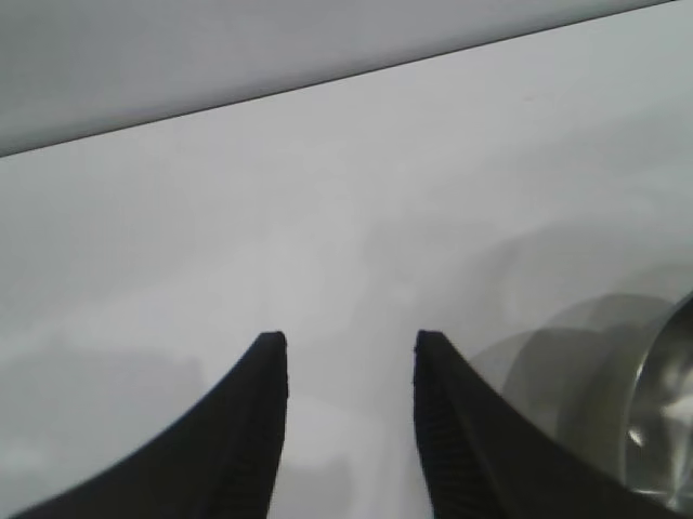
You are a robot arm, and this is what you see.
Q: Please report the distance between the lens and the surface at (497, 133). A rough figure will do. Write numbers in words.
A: thirty-eight centimetres
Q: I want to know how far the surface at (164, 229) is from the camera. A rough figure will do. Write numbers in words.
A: twenty-nine centimetres
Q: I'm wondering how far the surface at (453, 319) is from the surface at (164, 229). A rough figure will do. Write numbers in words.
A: seventeen centimetres
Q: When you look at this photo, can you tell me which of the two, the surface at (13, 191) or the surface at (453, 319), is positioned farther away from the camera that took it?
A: the surface at (453, 319)
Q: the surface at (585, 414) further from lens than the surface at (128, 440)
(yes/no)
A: yes
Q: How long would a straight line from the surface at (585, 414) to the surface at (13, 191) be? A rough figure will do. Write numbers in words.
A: thirty-two centimetres
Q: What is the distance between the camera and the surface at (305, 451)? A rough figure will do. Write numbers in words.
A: twenty-seven centimetres
